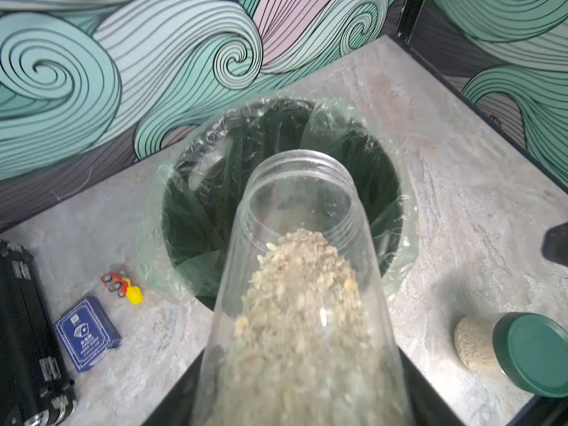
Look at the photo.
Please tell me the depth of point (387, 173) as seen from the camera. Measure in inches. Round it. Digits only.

8

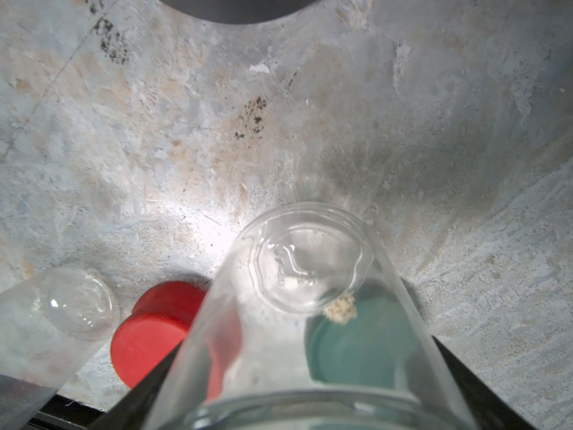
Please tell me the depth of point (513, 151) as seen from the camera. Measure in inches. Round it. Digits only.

5

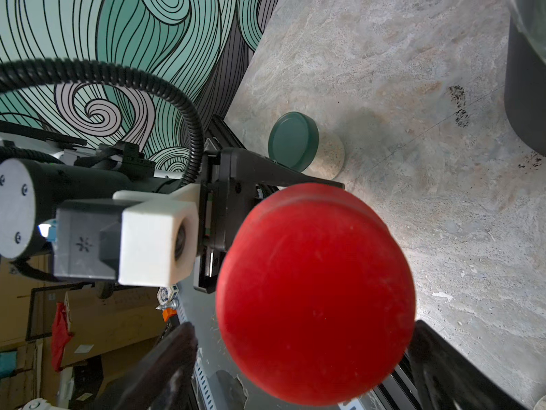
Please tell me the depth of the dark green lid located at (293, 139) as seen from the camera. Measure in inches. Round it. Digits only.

13

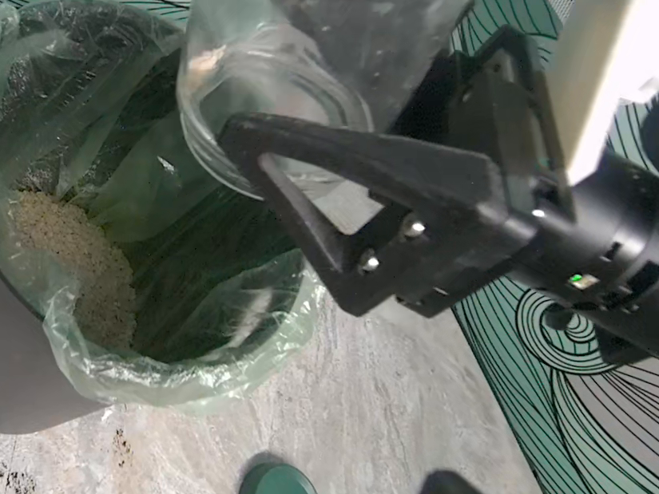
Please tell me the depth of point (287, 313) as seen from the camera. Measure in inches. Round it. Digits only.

11

